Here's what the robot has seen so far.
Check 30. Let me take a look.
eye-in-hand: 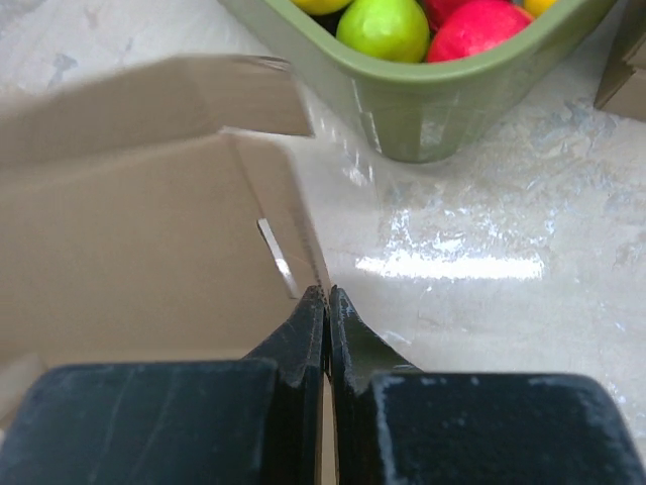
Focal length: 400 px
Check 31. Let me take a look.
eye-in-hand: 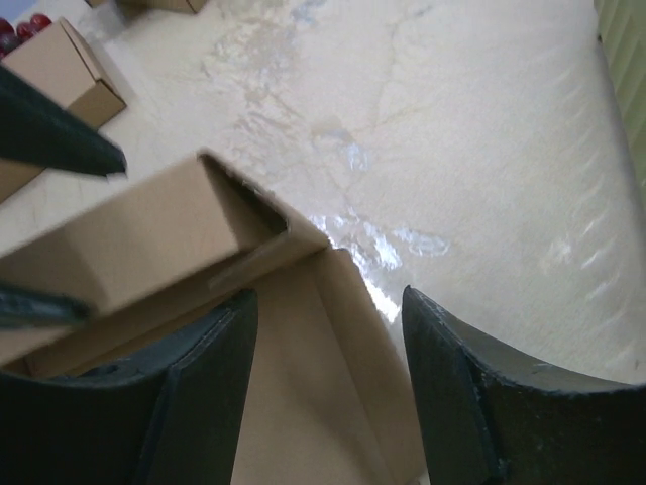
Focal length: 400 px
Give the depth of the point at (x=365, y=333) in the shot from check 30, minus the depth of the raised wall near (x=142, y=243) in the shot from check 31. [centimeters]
-2.5 centimeters.
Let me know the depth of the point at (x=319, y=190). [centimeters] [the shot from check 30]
Approximately 36.1 centimeters.
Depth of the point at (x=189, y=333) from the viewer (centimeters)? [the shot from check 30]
Approximately 24.2 centimeters.
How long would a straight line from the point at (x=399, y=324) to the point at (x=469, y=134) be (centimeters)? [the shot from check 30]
Approximately 15.7 centimeters.
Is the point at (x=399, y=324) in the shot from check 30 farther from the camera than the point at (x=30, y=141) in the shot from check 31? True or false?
True.
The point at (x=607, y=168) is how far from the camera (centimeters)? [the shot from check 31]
Approximately 20.9 centimeters.
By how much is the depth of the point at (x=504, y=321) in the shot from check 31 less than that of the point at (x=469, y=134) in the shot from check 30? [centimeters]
9.4 centimeters.
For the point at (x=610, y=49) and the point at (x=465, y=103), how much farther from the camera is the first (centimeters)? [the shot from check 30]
Approximately 10.6 centimeters.
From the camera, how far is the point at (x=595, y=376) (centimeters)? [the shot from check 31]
Approximately 17.3 centimeters.
